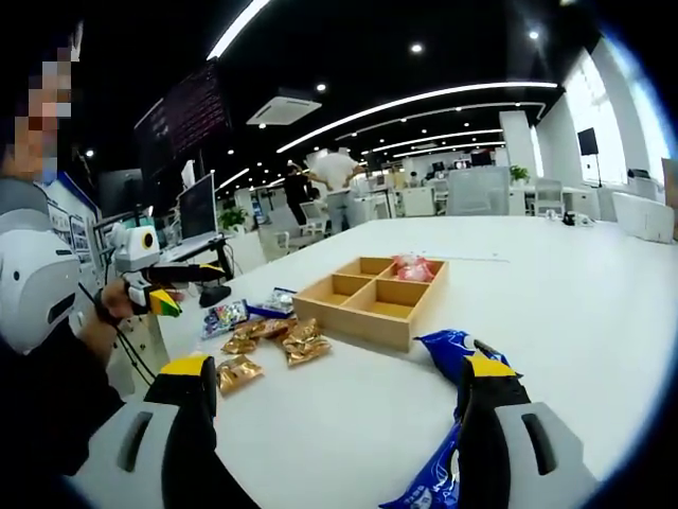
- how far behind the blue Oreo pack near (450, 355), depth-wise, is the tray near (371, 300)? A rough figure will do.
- Just about 0.2 m.
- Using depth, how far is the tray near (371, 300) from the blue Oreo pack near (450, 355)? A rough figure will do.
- It comes to 0.2 m.
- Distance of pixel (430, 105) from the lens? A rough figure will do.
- I'd estimate 3.8 m.
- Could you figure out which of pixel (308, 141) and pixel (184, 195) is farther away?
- Pixel (308, 141) sits farther back.
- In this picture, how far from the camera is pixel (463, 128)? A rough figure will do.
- It's 4.8 m away.
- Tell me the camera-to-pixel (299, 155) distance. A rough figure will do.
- About 5.2 m.
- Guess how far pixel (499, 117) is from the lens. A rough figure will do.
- It's roughly 3.6 m from the lens.
